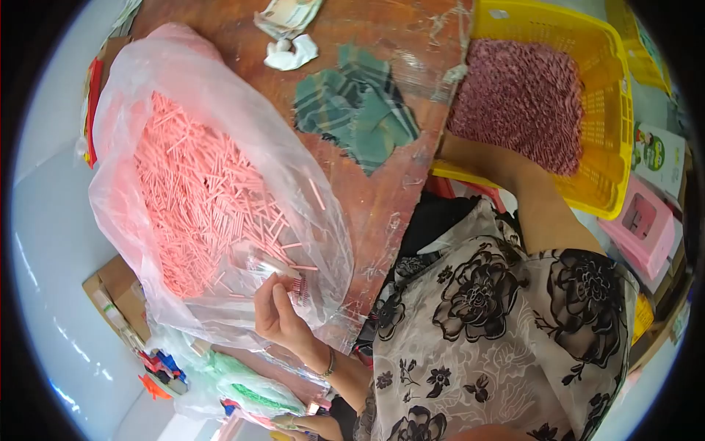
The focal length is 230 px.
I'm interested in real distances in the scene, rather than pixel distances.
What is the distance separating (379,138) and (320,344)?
315 mm

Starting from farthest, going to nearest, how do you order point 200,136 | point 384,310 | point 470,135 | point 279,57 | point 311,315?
point 470,135 > point 311,315 > point 384,310 > point 200,136 > point 279,57

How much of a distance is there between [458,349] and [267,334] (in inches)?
9.45

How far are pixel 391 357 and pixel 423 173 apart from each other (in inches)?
9.41

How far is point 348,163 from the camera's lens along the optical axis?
0.839 ft

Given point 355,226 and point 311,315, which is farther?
point 311,315

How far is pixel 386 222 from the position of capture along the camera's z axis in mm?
277

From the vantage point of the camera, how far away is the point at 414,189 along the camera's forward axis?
0.25 meters

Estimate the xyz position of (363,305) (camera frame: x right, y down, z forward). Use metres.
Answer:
(0.009, 0.139, 0.354)

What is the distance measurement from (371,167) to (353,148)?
3.1 cm

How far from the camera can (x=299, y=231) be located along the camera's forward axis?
0.30 meters

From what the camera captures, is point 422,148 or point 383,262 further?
point 383,262

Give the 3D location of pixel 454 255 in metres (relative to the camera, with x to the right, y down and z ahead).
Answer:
(0.134, 0.047, 0.292)

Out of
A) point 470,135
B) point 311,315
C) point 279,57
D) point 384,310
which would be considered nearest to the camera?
point 279,57

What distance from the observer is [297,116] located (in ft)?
0.79

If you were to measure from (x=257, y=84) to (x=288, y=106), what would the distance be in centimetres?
6.5

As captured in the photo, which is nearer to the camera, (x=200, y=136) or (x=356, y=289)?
(x=200, y=136)

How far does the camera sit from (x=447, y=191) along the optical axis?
60.3 centimetres

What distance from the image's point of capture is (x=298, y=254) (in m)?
0.34

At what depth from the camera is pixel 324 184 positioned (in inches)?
9.99

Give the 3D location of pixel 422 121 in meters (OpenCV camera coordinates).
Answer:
(0.067, -0.105, 0.212)

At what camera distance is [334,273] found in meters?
0.33

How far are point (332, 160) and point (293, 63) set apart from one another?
0.13 metres
